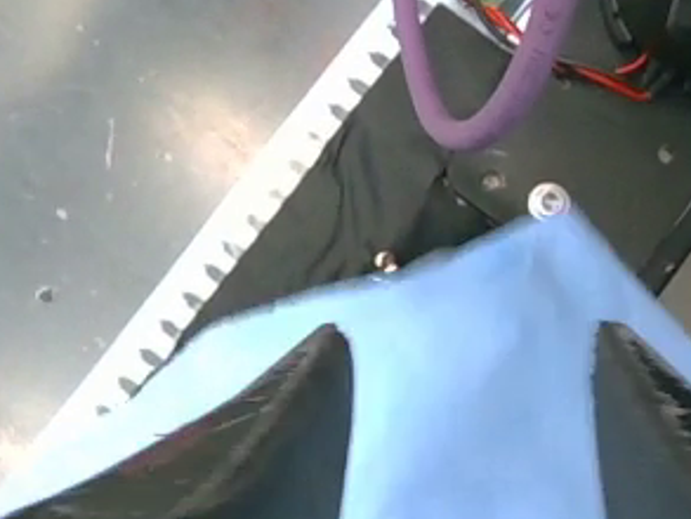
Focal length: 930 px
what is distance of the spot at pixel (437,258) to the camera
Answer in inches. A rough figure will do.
Looks like 11 inches.

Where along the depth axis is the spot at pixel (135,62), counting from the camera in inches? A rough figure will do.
Around 12 inches.

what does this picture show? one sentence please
a close-up from a gripper camera showing two dark fingers over a light blue cloth, with a metal surface, a slotted white or silver rail, a purple loop and some red and black wires around it.

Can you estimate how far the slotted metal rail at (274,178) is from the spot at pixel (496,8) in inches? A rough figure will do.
Best guess: 4 inches.

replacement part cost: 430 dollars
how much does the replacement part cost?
it costs 430 dollars.

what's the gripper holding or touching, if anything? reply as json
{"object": "light blue cloth-like material", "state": "between or just under the fingers, grip not clear"}

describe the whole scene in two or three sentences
two dark gripper fingers reach in from the bottom, with a smooth light blue sheet of material between and beneath them. behind it is a black surface with some screws or fasteners, a purple loop hanging in from the top, and red and black wires in the upper right. a pale slotted rail runs diagonally along the left, next to a scuffed grey metal surface.

